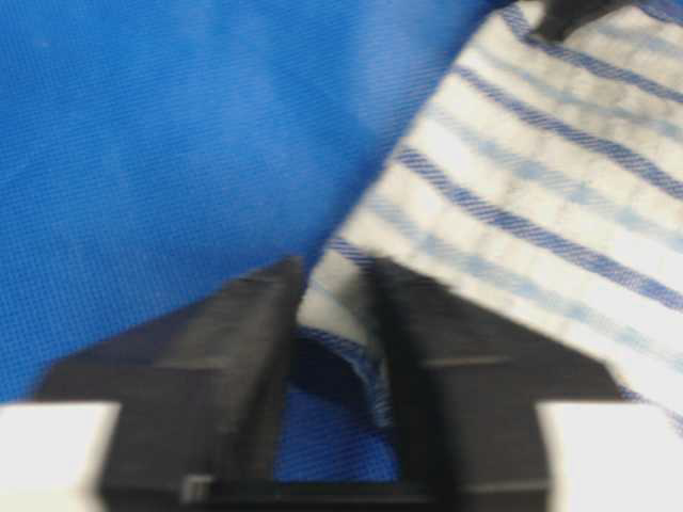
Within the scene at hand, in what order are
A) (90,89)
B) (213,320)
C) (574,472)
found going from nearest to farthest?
(574,472)
(213,320)
(90,89)

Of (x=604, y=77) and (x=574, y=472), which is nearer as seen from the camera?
(x=574, y=472)

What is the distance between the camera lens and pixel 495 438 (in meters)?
0.093

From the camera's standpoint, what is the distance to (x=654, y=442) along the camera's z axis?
3.50 inches

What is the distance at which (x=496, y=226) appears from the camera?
0.514 feet

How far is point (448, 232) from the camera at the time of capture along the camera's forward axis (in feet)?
0.511

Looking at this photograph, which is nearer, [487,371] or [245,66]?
[487,371]

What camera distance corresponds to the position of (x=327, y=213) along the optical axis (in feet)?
0.517

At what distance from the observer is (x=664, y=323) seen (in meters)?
0.149

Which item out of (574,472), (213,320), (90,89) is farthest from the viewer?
(90,89)

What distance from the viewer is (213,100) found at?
0.546 feet

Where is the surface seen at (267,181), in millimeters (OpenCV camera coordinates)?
(-15, -16, 160)

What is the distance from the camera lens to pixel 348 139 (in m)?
0.163

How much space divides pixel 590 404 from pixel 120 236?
0.357 feet

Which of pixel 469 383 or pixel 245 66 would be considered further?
pixel 245 66

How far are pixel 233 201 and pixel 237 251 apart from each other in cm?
1.2

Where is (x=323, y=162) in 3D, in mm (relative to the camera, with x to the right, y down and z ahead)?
(-1, -21, 161)

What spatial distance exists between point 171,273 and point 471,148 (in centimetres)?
7.7

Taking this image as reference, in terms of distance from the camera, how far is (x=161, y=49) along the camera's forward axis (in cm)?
17.1

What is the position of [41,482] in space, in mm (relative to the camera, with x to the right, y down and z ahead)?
(-37, 30, 86)

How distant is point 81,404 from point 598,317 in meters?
0.110

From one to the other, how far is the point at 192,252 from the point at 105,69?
0.176ft

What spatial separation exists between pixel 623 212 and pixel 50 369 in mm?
127
